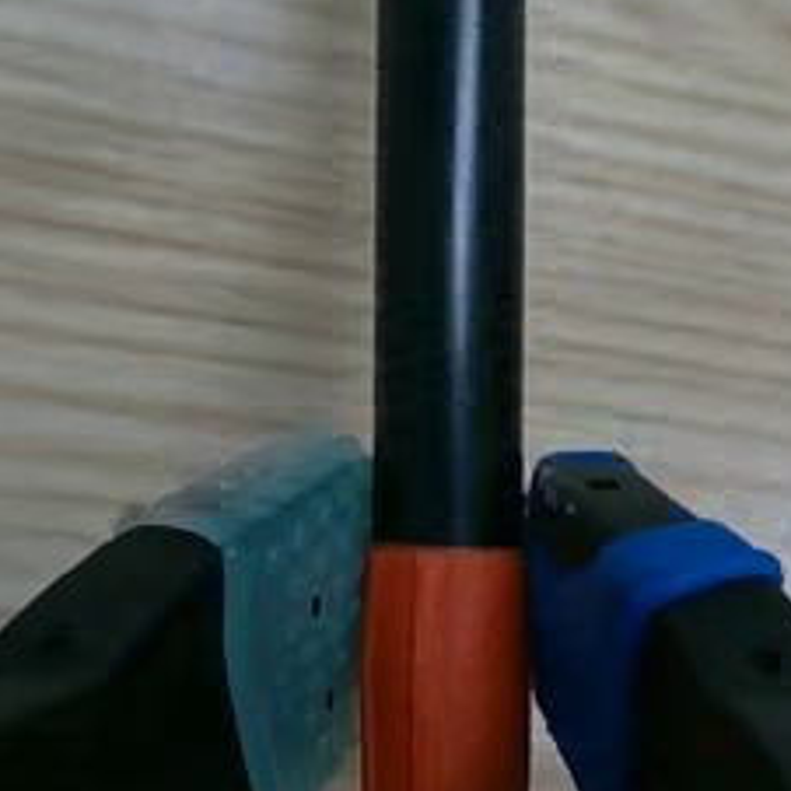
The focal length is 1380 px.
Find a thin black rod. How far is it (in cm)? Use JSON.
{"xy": [449, 148], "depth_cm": 10.7}
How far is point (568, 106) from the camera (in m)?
0.144
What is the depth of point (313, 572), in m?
0.103
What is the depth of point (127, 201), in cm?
13.2
